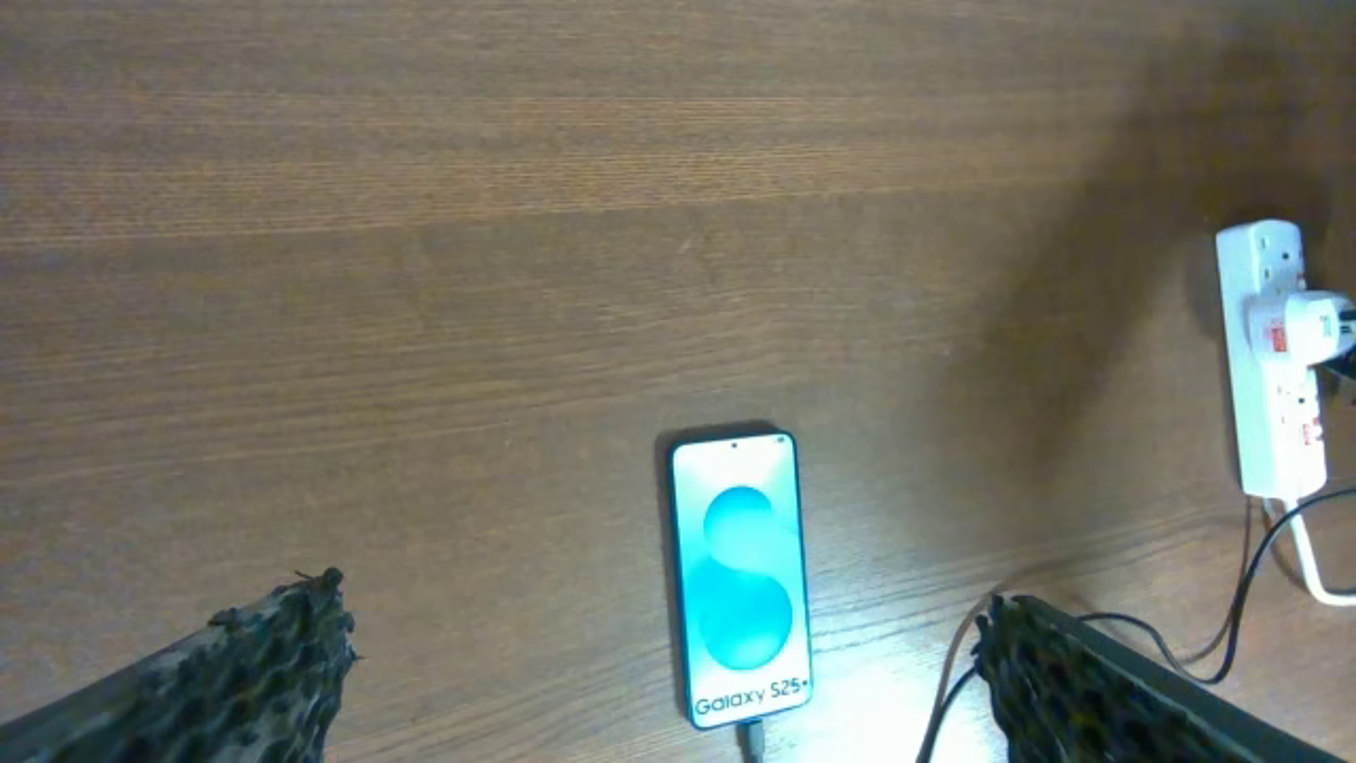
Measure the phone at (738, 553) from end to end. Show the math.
Actual span: about 15.4 cm
Endpoints: (730, 440), (752, 717)
Apparent span = sqrt((752 - 730)^2 + (717 - 440)^2) = 278 px
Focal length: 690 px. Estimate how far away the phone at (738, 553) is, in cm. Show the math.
Distance from the camera = focal length * actual span / apparent span = 690 * 15.4 / 278 = 38.2 cm
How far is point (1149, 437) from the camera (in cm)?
49.3
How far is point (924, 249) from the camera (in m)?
0.43
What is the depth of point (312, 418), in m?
0.32
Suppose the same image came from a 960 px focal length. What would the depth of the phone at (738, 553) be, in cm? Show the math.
Distance from the camera = focal length * actual span / apparent span = 960 * 15.4 / 278 = 53.2 cm
